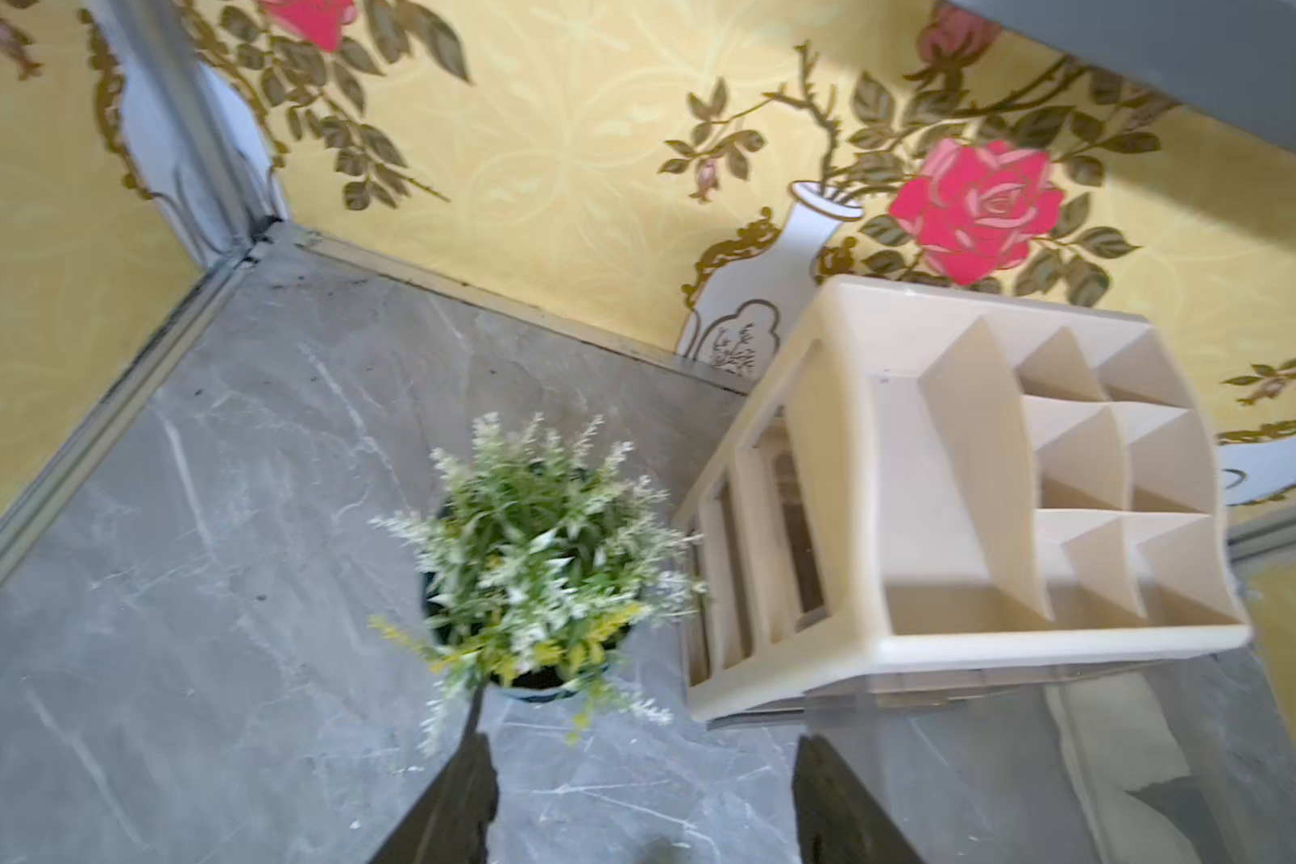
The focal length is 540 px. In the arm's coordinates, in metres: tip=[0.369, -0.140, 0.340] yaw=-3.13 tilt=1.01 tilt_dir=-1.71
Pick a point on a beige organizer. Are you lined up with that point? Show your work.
Beige organizer: at (952, 503)
Where the gripper would land if lowered straight down: (523, 789)
Offset right in the picture ≈ 0.189 m
Offset up in the picture ≈ 0.116 m
Picture right, in the arm's axes = (cos(yaw), sin(yaw)) = (cos(-3.13), sin(-3.13)) = (-1.000, -0.012)
Picture up, in the arm's axes = (-sin(yaw), cos(yaw)) = (0.012, -1.000)
Move = offset right × picture right + offset up × picture up = 0.189 × (-1.000, -0.012) + 0.116 × (0.012, -1.000) = (-0.188, -0.118) m
Target = tip + move = (0.369, -0.140) + (-0.188, -0.118) = (0.181, -0.258) m
Distance to move = √((-0.188)² + (-0.118)²) = 0.222 m
Lined up (within 0.02 m)? 0.222 ≥ 0.02, so no
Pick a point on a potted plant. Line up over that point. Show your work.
Potted plant: at (549, 546)
Where the gripper would land if lowered straight down: (523, 789)
Offset right in the picture ≈ -0.008 m (as if seen from straight overhead; perspective puts the point's pixel right of the landing spot)
Offset up in the picture ≈ 0.098 m
Picture right, in the arm's axes = (cos(yaw), sin(yaw)) = (cos(-3.13), sin(-3.13)) = (-1.000, -0.012)
Picture up, in the arm's axes = (-sin(yaw), cos(yaw)) = (0.012, -1.000)
Move = offset right × picture right + offset up × picture up = -0.008 × (-1.000, -0.012) + 0.098 × (0.012, -1.000) = (0.009, -0.098) m
Target = tip + move = (0.369, -0.140) + (0.009, -0.098) = (0.378, -0.238) m
Distance to move = √(0.009² + (-0.098)²) = 0.098 m
Lined up to begin with (within 0.02 m)? 0.098 ≥ 0.02, so no
